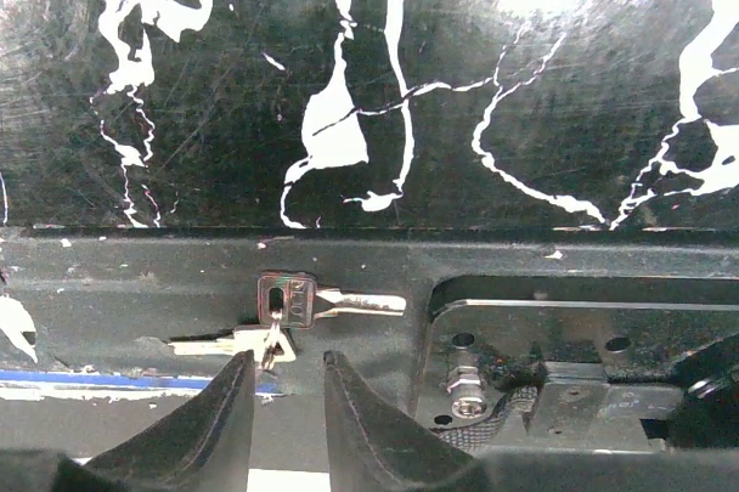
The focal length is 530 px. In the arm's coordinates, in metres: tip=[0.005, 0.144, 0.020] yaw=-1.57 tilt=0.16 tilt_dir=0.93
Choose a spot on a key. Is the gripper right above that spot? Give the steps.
Key: pixel (288, 290)
Where the gripper would land: (272, 332)
Gap right in the picture ≈ 0.005 m
Gap up in the picture ≈ 0.017 m
Picture right, in the arm's axes = (cos(yaw), sin(yaw)) = (cos(-1.57), sin(-1.57)) = (0.001, -1.000)
Picture up, in the arm's axes = (-sin(yaw), cos(yaw)) = (1.000, 0.001)
Move = gap right × picture right + gap up × picture up = 0.005 × (0.001, -1.000) + 0.017 × (1.000, 0.001) = (0.017, -0.005) m
Target = tip + move = (0.005, 0.144) + (0.017, -0.005) = (0.022, 0.139) m
Length of the move = √(0.017² + (-0.005)²) = 0.018 m
Lined up (within 0.02 m)? 0.018 < 0.02, so yes
